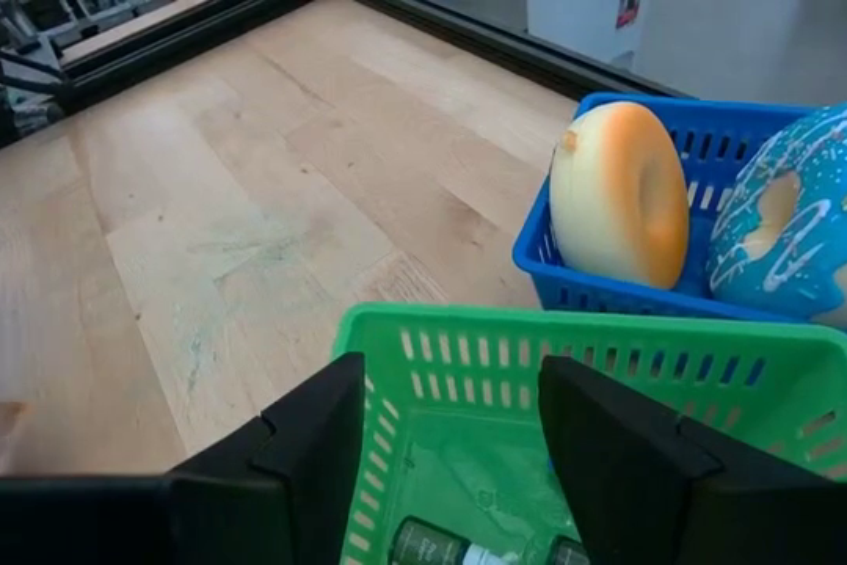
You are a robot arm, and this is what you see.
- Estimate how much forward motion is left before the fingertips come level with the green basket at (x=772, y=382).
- 3.8 centimetres
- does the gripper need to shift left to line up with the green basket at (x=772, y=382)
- no
